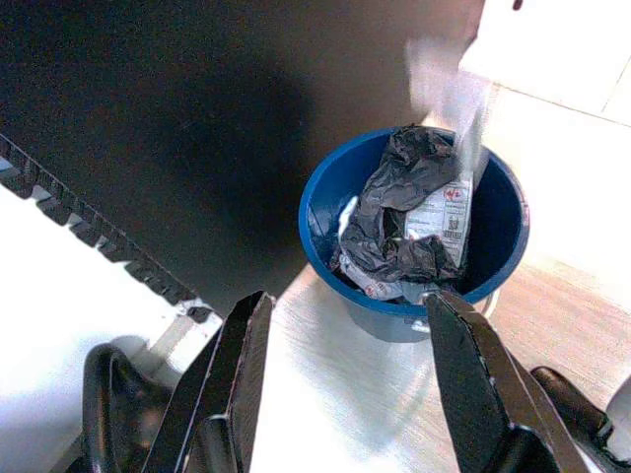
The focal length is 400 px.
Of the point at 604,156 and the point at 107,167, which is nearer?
the point at 107,167

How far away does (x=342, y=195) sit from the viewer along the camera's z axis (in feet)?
2.173

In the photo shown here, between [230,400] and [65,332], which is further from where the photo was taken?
[65,332]

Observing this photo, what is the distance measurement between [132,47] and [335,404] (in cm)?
60.3

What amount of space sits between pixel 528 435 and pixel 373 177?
1.814ft

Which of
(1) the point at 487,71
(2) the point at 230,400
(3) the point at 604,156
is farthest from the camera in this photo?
(1) the point at 487,71

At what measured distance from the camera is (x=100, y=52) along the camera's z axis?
0.975 feet

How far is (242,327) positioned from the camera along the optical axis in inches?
3.43

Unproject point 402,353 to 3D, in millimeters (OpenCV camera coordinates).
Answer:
(145, 210, 715)

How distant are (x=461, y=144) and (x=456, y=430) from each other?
502 mm

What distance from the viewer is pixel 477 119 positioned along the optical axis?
484mm

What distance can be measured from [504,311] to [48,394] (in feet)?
2.459

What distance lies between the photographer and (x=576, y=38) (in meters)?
1.034

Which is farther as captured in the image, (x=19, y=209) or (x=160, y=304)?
(x=160, y=304)

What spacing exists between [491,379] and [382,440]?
2.173 feet

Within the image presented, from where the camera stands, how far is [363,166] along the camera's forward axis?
0.644 metres

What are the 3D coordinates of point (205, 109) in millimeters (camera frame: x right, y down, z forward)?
(-117, -127, 404)

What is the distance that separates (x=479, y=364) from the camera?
0.255 feet

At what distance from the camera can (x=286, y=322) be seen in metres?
0.765

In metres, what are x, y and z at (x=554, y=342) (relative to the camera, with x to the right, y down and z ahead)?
(0.399, 0.184, 0.686)

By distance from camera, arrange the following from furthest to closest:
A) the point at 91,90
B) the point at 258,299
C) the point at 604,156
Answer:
the point at 604,156, the point at 91,90, the point at 258,299

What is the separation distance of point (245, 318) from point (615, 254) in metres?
0.866

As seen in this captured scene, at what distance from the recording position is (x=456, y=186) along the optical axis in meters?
0.586
